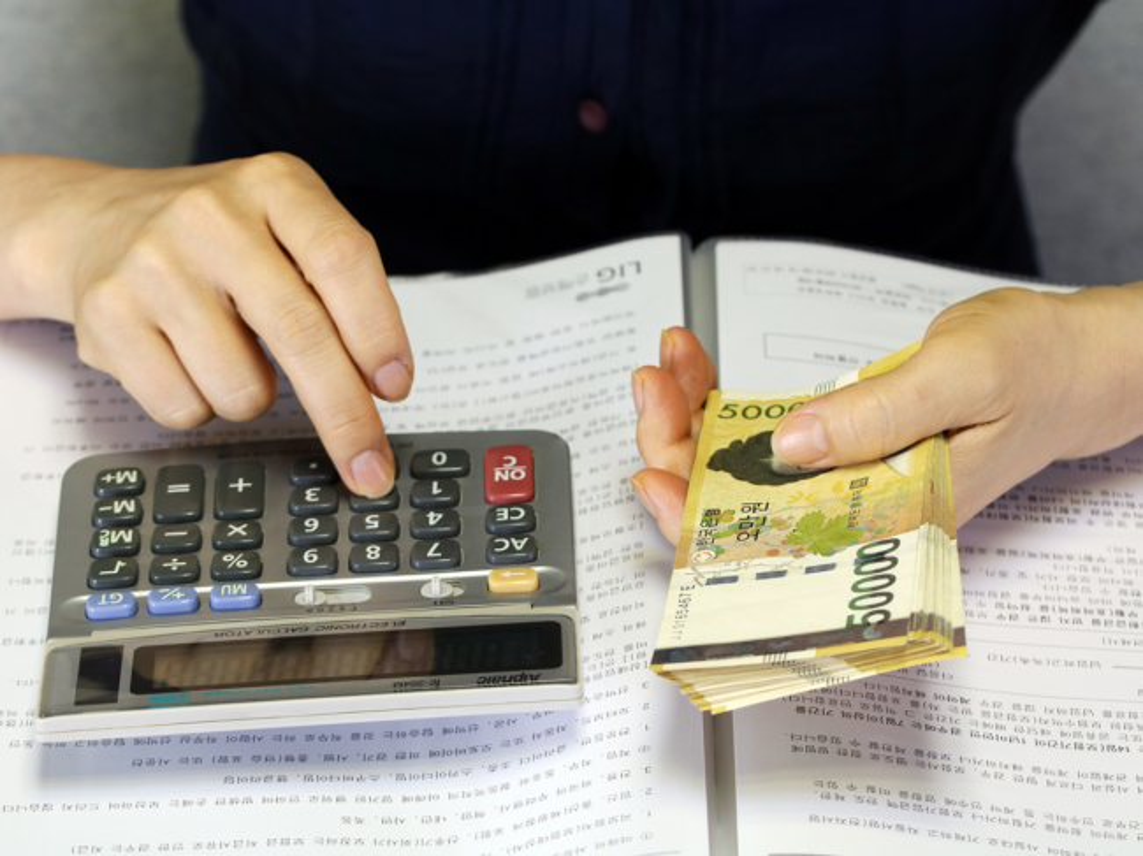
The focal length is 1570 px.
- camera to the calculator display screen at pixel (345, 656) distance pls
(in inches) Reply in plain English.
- The z-distance from the camera to the calculator display screen at pixel (345, 656) is 16.2 inches.
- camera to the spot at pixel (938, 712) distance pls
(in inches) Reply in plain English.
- The z-distance from the camera to the spot at pixel (938, 712) is 16.4 inches.
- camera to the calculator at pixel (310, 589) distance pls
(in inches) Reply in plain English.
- The z-distance from the camera to the calculator at pixel (310, 589) is 16.8 inches.
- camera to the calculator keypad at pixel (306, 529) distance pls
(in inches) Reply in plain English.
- The z-distance from the camera to the calculator keypad at pixel (306, 529) is 17.2 inches.
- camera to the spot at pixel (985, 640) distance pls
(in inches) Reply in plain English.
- The z-distance from the camera to the spot at pixel (985, 640) is 17.0 inches.
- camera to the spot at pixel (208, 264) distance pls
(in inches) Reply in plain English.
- The z-distance from the camera to the spot at pixel (208, 264) is 17.3 inches.
